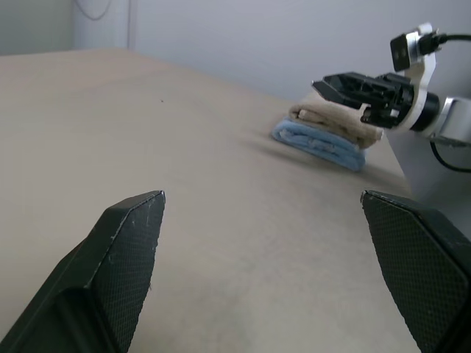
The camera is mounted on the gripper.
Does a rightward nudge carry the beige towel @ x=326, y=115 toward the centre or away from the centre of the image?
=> away from the centre
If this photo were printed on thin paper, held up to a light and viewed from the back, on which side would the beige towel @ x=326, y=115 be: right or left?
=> left
